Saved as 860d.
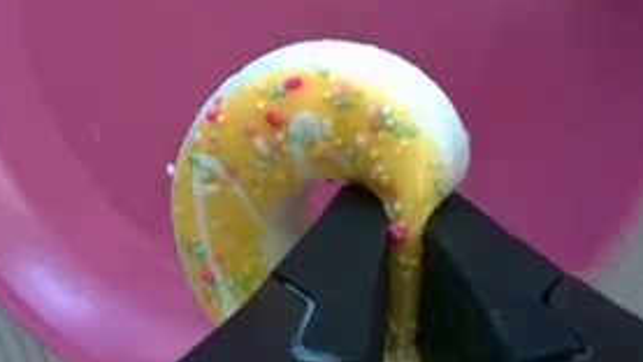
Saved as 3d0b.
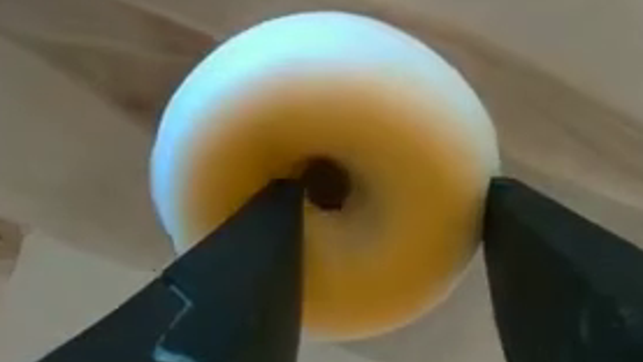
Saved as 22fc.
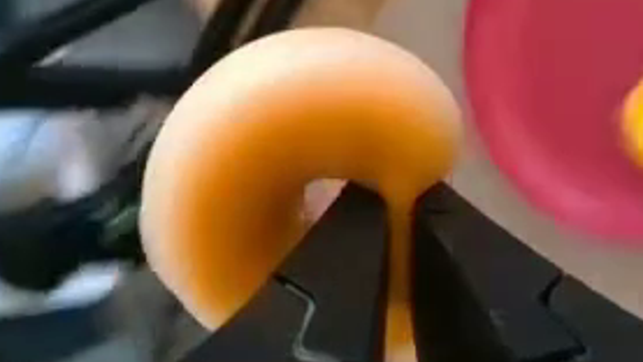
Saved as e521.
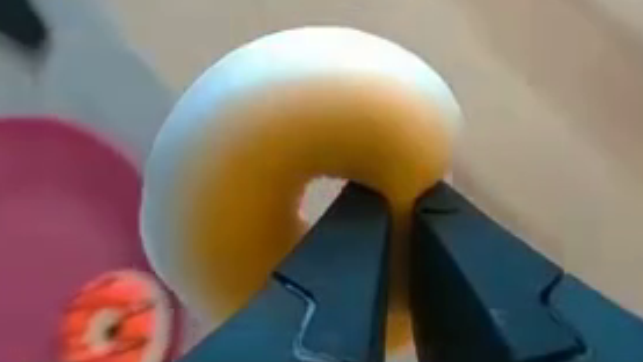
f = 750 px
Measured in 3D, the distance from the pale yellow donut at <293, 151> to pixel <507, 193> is 239 mm.
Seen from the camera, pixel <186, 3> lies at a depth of 390 mm.
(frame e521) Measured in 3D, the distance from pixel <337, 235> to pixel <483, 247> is 16 mm.
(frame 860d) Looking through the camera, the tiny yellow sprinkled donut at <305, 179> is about 100 mm away.
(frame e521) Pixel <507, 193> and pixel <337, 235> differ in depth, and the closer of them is pixel <337, 235>.
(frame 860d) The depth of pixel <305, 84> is 97 mm.
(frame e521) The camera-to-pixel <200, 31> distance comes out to 383 mm.
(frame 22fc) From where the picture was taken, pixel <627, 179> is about 397 mm away.
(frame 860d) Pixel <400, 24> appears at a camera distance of 158 mm.
